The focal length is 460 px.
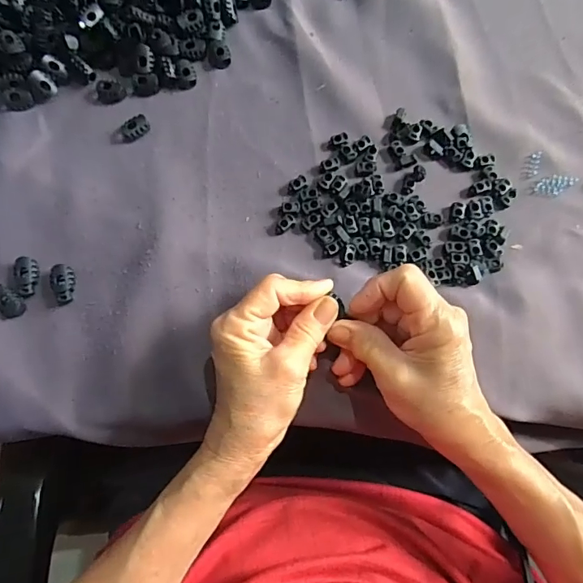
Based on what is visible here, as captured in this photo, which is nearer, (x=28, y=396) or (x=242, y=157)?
(x=28, y=396)

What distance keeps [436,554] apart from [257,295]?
211 mm

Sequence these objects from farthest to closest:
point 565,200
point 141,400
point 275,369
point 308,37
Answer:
point 308,37 > point 565,200 > point 141,400 > point 275,369

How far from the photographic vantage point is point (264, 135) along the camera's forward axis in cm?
37.2

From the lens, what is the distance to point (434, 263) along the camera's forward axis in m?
0.334

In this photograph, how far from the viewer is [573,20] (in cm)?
39.5

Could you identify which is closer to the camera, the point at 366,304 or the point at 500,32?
the point at 366,304

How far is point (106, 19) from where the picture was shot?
0.374 metres

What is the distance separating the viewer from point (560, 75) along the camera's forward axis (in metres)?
0.383

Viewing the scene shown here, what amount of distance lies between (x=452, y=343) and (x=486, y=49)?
0.901ft

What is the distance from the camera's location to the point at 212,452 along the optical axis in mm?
258

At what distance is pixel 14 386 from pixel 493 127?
40.8 centimetres

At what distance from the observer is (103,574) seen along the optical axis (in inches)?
10.09

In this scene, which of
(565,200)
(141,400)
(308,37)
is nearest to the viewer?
(141,400)

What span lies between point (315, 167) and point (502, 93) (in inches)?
6.55

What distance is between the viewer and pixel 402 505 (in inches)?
14.42

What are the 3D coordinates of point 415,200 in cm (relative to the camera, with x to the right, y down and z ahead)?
(9.4, -6.9, 34.8)

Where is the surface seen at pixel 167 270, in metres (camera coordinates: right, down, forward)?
(-0.090, -0.015, 0.332)

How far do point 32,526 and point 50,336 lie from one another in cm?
13.3

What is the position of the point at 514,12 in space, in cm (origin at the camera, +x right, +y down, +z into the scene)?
(19.2, -24.0, 39.6)

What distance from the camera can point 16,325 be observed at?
1.093 feet

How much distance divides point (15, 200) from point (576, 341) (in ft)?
1.389

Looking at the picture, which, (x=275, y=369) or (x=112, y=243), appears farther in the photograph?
(x=112, y=243)
